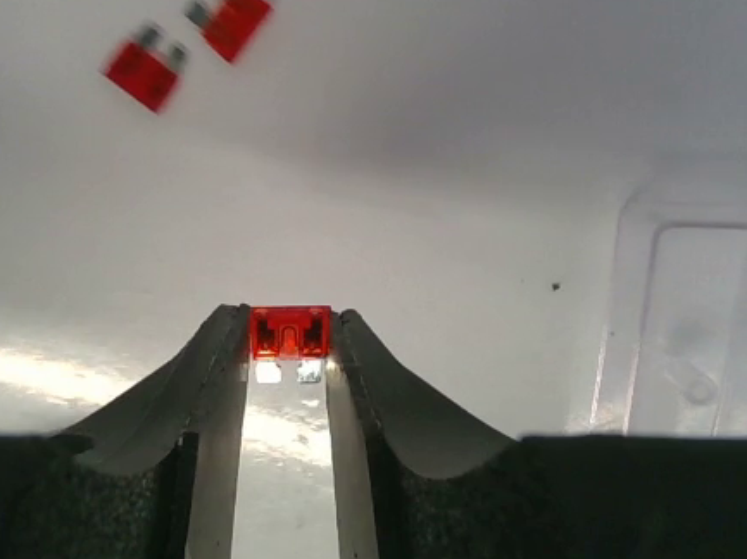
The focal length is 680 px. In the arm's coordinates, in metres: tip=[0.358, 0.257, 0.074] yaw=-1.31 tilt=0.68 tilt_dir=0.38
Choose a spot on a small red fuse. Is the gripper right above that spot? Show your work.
Small red fuse: pixel (288, 333)
Where the gripper would land: (274, 322)
Offset right in the image ≈ 0.004 m
Offset up in the image ≈ 0.001 m
Image right, in the arm's axes = (cos(yaw), sin(yaw)) = (cos(-1.31), sin(-1.31)) = (0.258, -0.966)
Image up, in the arm's axes = (-sin(yaw), cos(yaw)) = (0.966, 0.258)
Move = offset right × image right + offset up × image up = 0.004 × (0.258, -0.966) + 0.001 × (0.966, 0.258) = (0.002, -0.004) m
Goal = tip + move = (0.358, 0.257) + (0.002, -0.004) = (0.360, 0.253) m
Length of the move = √(0.002² + (-0.004)²) = 0.004 m
Lined up (within 0.02 m)? 0.004 < 0.02, so yes
